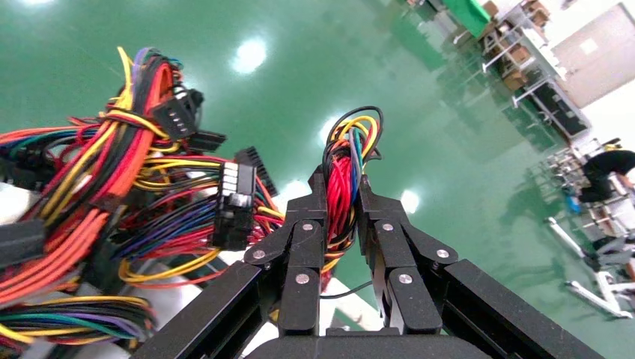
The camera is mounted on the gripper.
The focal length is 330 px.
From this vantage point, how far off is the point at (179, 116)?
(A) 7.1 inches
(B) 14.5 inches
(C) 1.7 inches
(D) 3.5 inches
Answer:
(A)
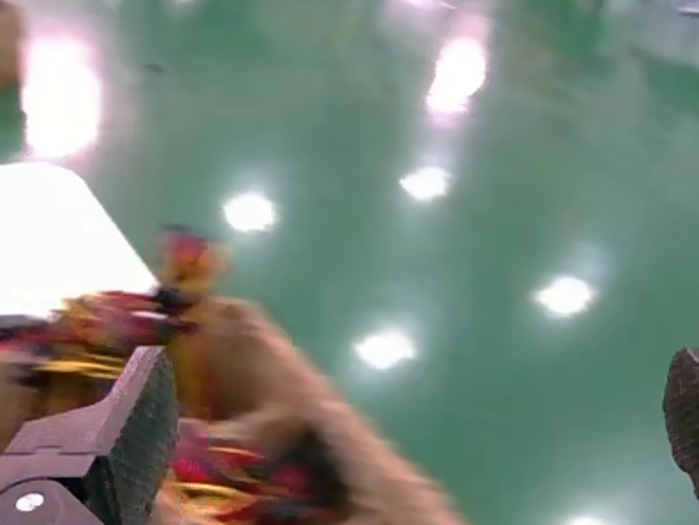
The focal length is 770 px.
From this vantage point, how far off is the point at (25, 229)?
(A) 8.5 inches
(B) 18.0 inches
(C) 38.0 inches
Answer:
(C)
